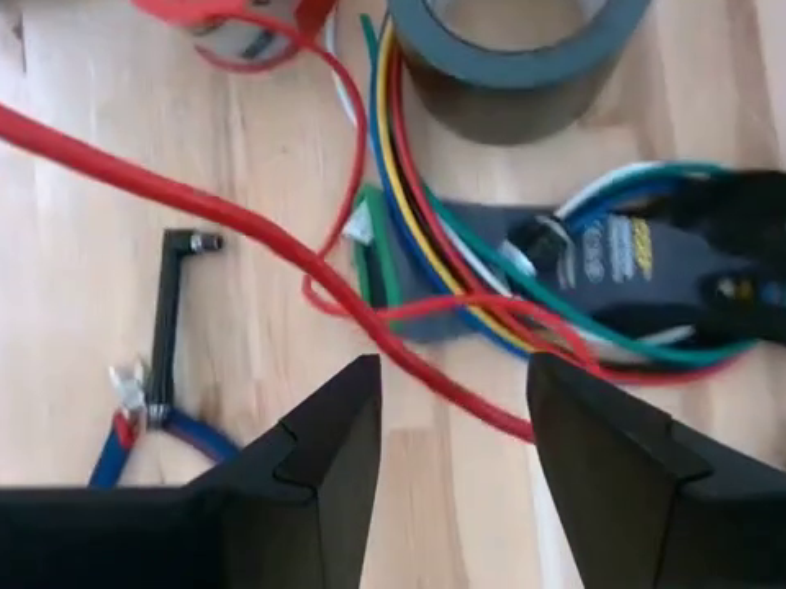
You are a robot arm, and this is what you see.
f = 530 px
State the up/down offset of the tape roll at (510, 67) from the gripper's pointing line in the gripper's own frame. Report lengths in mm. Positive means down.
-64
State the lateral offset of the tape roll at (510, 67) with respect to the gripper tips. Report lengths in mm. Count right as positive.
+29
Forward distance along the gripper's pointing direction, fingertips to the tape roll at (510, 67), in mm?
118
